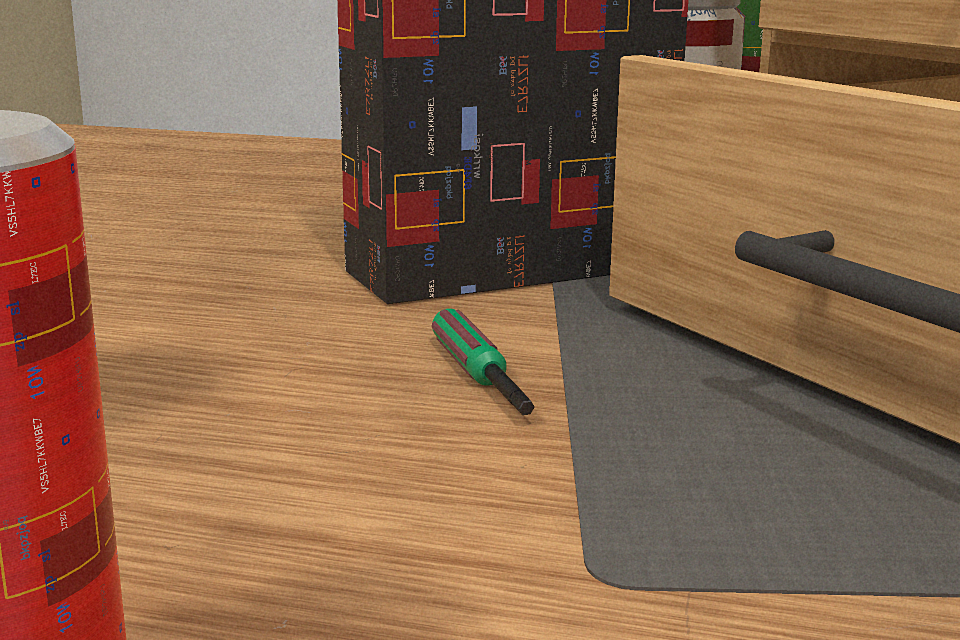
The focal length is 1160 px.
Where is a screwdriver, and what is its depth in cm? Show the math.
Position in the image: (477, 356)
Opposite edges: (469, 376), (497, 351)
Apparent span = √((497 - 469)² + (376 - 351)²) = 38 px
Actual span ≈ 1.5 cm
Distance from the camera = focal length · actual span / apparent span = 1160 · 1.5 / 38 = 45.8 cm
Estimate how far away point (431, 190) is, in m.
0.54
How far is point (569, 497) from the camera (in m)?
0.37
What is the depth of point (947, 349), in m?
0.39
